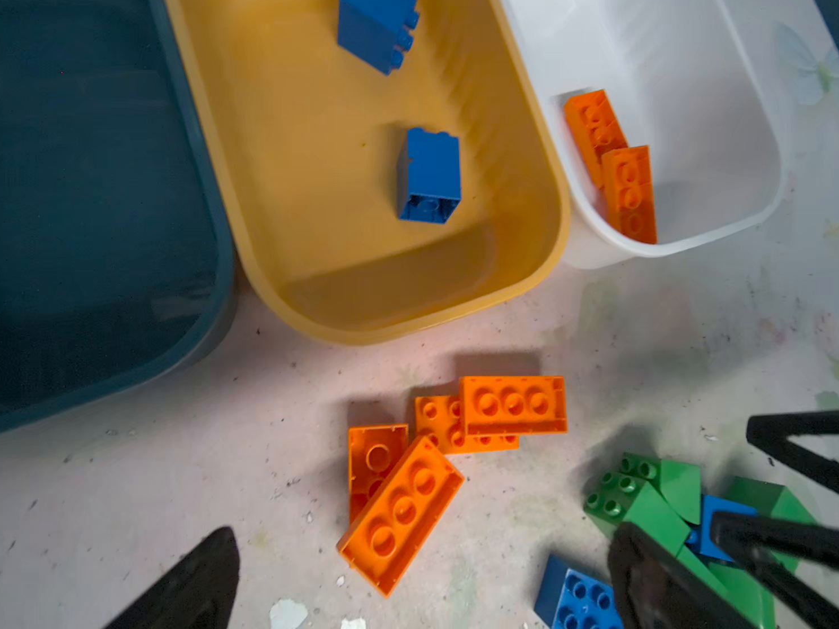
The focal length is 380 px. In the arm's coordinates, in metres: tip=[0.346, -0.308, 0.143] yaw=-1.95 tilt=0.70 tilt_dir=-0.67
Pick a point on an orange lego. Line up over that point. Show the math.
Orange lego: at (389, 531)
Going straight down, the gripper lands at: (368, 466)
Gap right in the picture ≈ 0.009 m
Gap up in the picture ≈ -0.026 m
Picture right, in the arm's axes = (cos(yaw), sin(yaw)) = (cos(-1.95), sin(-1.95)) = (-0.370, -0.929)
Picture up, in the arm's axes = (-sin(yaw), cos(yaw)) = (0.929, -0.370)
Move = gap right × picture right + gap up × picture up = 0.009 × (-0.370, -0.929) + (-0.026) × (0.929, -0.370) = (-0.027, 0.001) m
Target = tip + move = (0.346, -0.308) + (-0.027, 0.001) = (0.319, -0.307) m
Length of the move = √((-0.027)² + 0.001²) = 0.027 m
Already lined up (within 0.02 m)? 0.027 ≥ 0.02, so no
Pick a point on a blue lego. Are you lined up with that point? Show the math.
Blue lego: at (378, 16)
Going straight down, the gripper lands at: (368, 466)
Gap right in the picture ≈ -0.003 m
Gap up in the picture ≈ 0.239 m
Picture right, in the arm's axes = (cos(yaw), sin(yaw)) = (cos(-1.95), sin(-1.95)) = (-0.370, -0.929)
Picture up, in the arm's axes = (-sin(yaw), cos(yaw)) = (0.929, -0.370)
Move = gap right × picture right + gap up × picture up = -0.003 × (-0.370, -0.929) + 0.239 × (0.929, -0.370) = (0.223, -0.086) m
Target = tip + move = (0.346, -0.308) + (0.223, -0.086) = (0.569, -0.394) m
Length of the move = √(0.223² + (-0.086)²) = 0.239 m
Lined up (within 0.02 m)? 0.239 ≥ 0.02, so no
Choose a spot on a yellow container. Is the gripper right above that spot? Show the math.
Yellow container: at (306, 119)
Going straight down, the gripper lands at: (368, 466)
Gap right in the picture ≈ -0.042 m
Gap up in the picture ≈ 0.192 m
Picture right, in the arm's axes = (cos(yaw), sin(yaw)) = (cos(-1.95), sin(-1.95)) = (-0.370, -0.929)
Picture up, in the arm's axes = (-sin(yaw), cos(yaw)) = (0.929, -0.370)
Move = gap right × picture right + gap up × picture up = -0.042 × (-0.370, -0.929) + 0.192 × (0.929, -0.370) = (0.194, -0.032) m
Target = tip + move = (0.346, -0.308) + (0.194, -0.032) = (0.540, -0.340) m
Length of the move = √(0.194² + (-0.032)²) = 0.197 m
Lined up (within 0.02 m)? 0.197 ≥ 0.02, so no
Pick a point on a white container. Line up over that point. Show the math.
White container: at (623, 26)
Going straight down, the gripper lands at: (368, 466)
Gap right in the picture ≈ 0.191 m
Gap up in the picture ≈ 0.301 m
Picture right, in the arm's axes = (cos(yaw), sin(yaw)) = (cos(-1.95), sin(-1.95)) = (-0.370, -0.929)
Picture up, in the arm's axes = (-sin(yaw), cos(yaw)) = (0.929, -0.370)
Move = gap right × picture right + gap up × picture up = 0.191 × (-0.370, -0.929) + 0.301 × (0.929, -0.370) = (0.209, -0.289) m
Target = tip + move = (0.346, -0.308) + (0.209, -0.289) = (0.555, -0.597) m
Length of the move = √(0.209² + (-0.289)²) = 0.357 m
Already lined up (within 0.02 m)? 0.357 ≥ 0.02, so no
